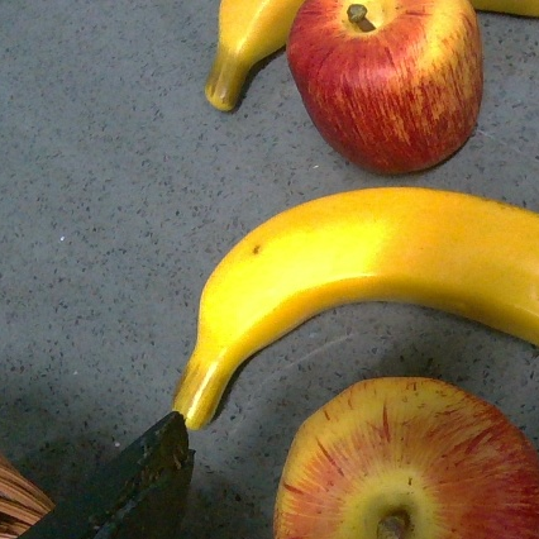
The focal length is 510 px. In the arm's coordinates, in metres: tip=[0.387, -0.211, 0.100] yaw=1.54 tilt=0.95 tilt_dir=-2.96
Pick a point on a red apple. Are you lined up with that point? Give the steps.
Red apple: pixel (411, 506)
Where the gripper would land if it went straight down: (394, 426)
Gap right in the image ≈ 0.003 m
Gap up in the image ≈ -0.016 m
Image right, in the arm's axes = (cos(yaw), sin(yaw)) = (cos(1.54), sin(1.54)) = (0.031, 1.000)
Image up, in the arm's axes = (-sin(yaw), cos(yaw)) = (-1.000, 0.031)
Move = gap right × image right + gap up × image up = 0.003 × (0.031, 1.000) + (-0.016) × (-1.000, 0.031) = (0.016, 0.003) m
Goal = tip + move = (0.387, -0.211) + (0.016, 0.003) = (0.403, -0.208) m
Distance to move = √(0.016² + 0.003²) = 0.016 m
Lined up (within 0.02 m)? 0.016 < 0.02, so yes
